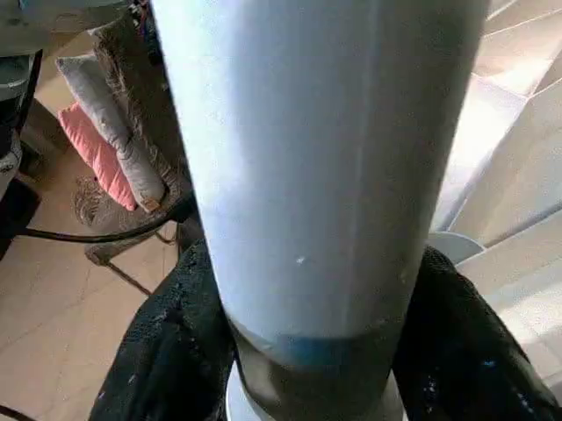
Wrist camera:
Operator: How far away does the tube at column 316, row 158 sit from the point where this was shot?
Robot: About 48 mm
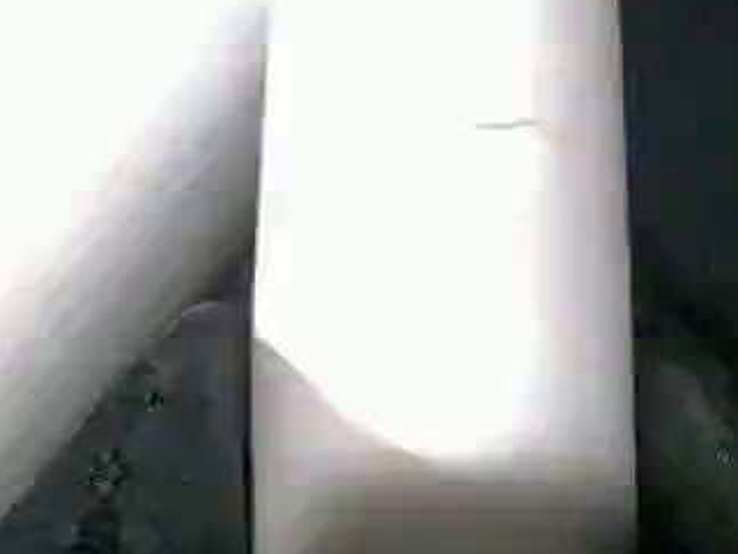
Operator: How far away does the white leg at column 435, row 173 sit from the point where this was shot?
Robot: About 91 mm
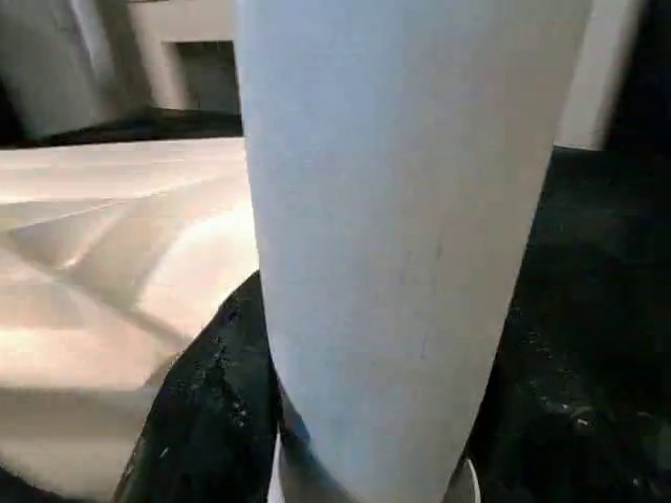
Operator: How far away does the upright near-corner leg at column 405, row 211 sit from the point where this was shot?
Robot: About 52 mm
